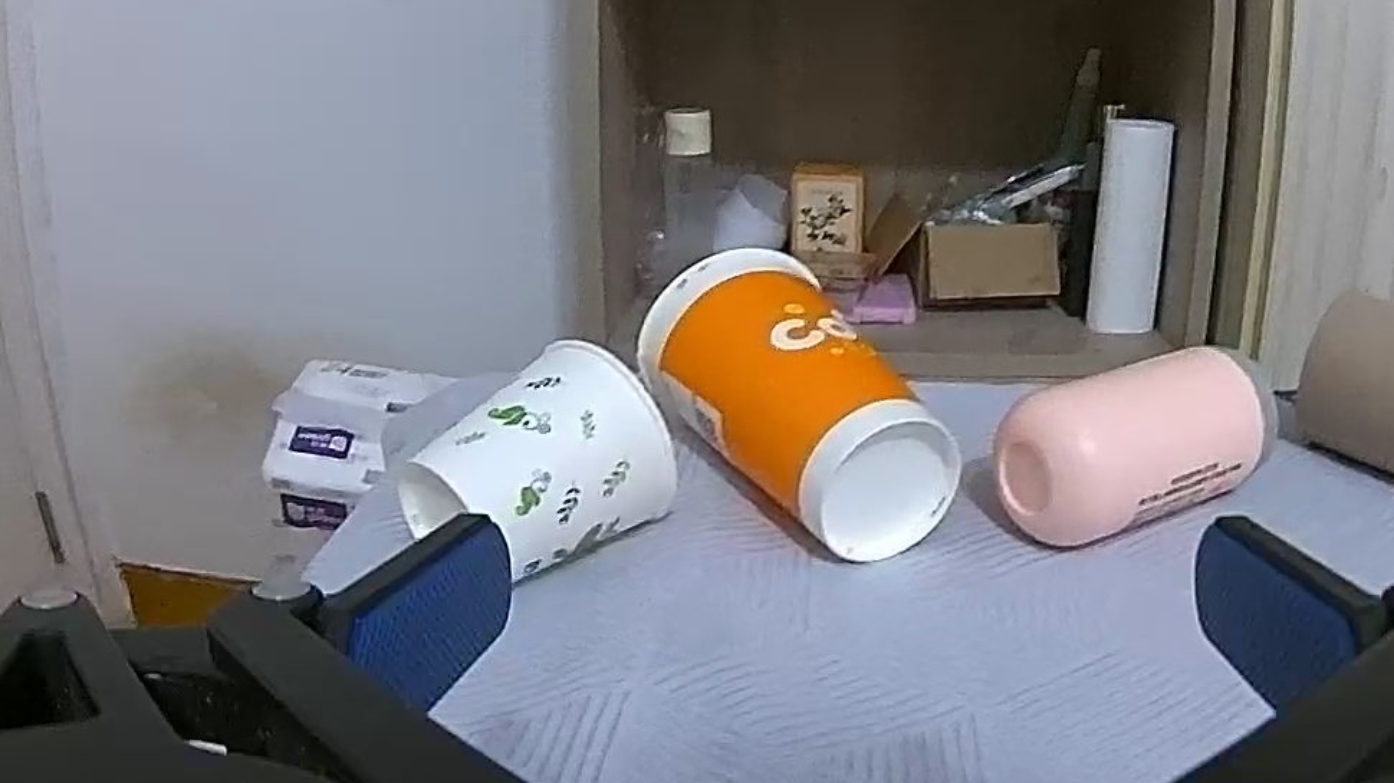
Suppose the pink cup at <1102, 454> and the orange cup at <743, 351> switched positions. On which side of the orange cup at <743, 351> would the pink cup at <1102, 454> then be, right or left?
Answer:
Left.
After turning the image a quarter turn clockwise, would the pink cup at <1102, 454> sit above or below the white cup at <568, 454>?
Answer:
Below.
